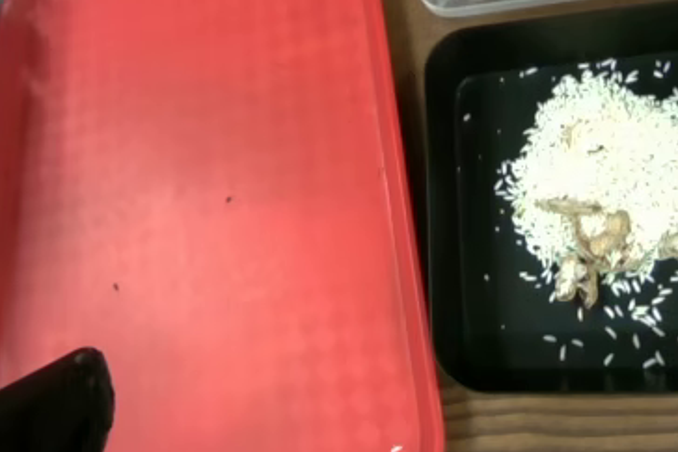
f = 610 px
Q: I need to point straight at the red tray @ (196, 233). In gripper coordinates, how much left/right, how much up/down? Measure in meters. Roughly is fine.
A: 0.13 m left / 0.13 m down
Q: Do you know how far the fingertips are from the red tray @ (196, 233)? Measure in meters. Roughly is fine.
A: 0.31 m
